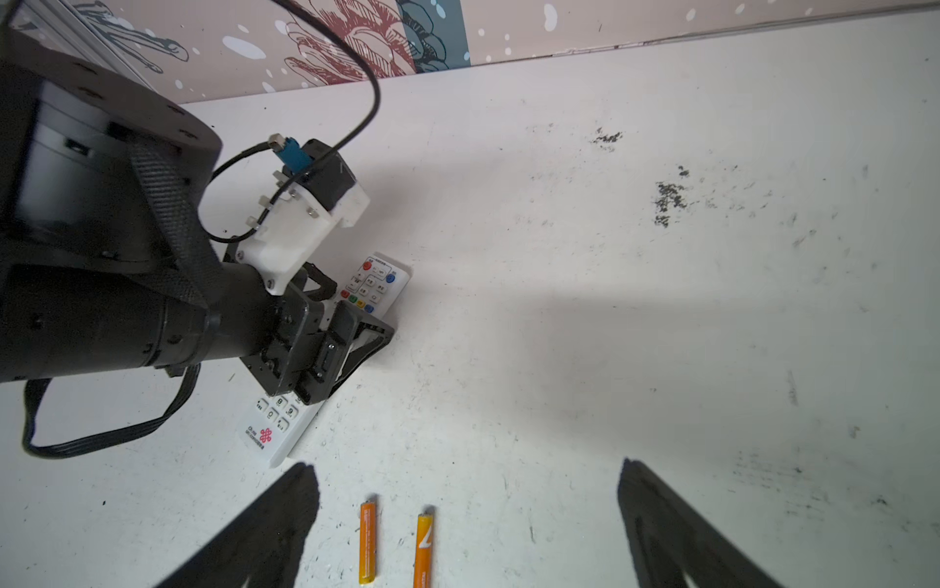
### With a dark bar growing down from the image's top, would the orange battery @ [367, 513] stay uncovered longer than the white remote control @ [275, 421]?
yes

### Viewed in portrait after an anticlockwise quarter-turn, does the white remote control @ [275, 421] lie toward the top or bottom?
bottom

